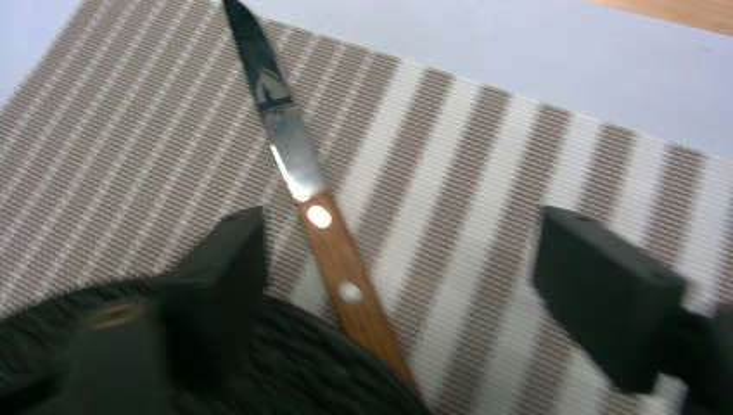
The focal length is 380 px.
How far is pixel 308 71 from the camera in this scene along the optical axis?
0.500 feet

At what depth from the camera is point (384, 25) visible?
0.510 ft

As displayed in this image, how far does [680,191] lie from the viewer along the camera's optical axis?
12.8cm

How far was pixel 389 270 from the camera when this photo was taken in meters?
0.129

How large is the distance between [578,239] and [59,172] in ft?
0.606

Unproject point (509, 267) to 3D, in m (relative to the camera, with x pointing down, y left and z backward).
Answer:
(0.020, -0.048, -0.126)

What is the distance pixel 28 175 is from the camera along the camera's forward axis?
152 millimetres

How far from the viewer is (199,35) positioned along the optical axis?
0.533ft

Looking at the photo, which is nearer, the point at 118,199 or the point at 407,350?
the point at 407,350

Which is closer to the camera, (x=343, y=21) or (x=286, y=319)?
(x=286, y=319)

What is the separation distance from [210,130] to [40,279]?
3.29 inches

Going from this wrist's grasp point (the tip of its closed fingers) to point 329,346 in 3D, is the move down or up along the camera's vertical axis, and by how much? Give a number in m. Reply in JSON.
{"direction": "down", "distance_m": 0.032}

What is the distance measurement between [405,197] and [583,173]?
63mm

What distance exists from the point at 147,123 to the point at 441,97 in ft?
0.390

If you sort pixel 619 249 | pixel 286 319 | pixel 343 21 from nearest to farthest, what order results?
1. pixel 619 249
2. pixel 286 319
3. pixel 343 21

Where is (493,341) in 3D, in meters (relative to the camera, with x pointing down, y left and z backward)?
(0.043, -0.041, -0.120)

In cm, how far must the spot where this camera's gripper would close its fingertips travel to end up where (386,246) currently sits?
2.0

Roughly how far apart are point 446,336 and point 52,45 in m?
0.208

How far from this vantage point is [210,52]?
159mm

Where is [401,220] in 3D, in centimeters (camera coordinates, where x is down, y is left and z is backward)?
(0.5, -1.3, -13.3)

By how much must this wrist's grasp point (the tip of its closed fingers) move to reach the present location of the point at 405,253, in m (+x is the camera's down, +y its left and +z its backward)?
(0.009, -0.005, -0.017)

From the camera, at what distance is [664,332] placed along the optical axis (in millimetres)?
61

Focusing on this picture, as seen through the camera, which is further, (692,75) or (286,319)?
(692,75)

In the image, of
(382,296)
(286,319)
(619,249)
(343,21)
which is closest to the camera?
(619,249)

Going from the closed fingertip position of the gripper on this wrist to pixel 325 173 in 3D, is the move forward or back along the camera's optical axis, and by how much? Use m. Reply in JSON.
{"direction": "forward", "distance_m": 0.028}

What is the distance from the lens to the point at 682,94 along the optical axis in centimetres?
13.7

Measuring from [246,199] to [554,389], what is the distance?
0.397 ft
